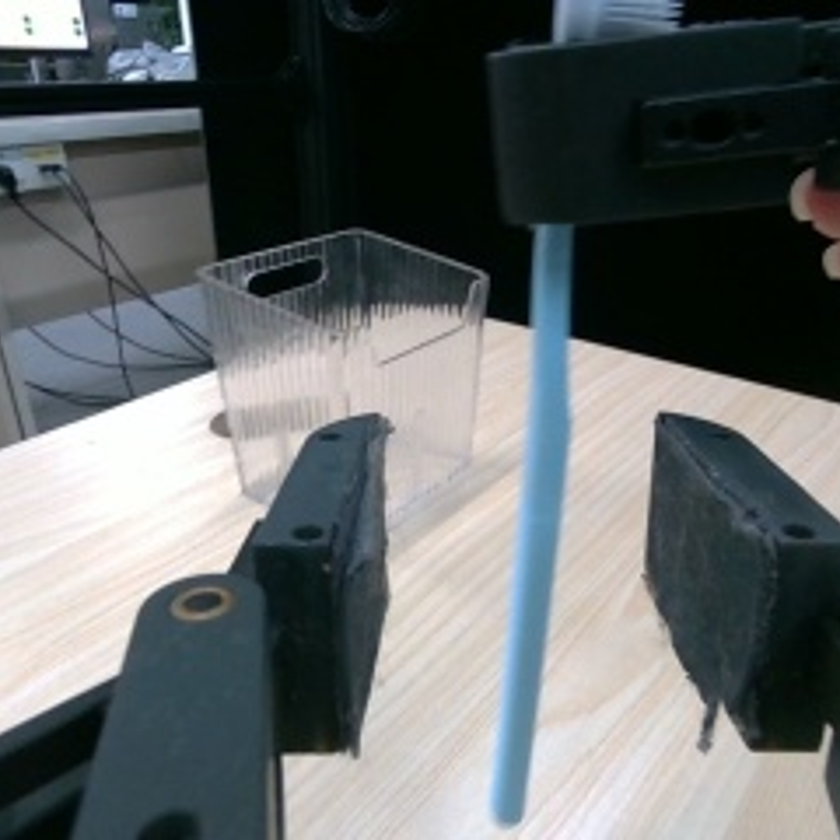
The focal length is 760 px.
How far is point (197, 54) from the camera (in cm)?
120.5
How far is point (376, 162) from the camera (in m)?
1.275
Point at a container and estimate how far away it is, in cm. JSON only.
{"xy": [341, 313], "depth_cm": 40.4}
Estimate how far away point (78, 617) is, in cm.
30.0
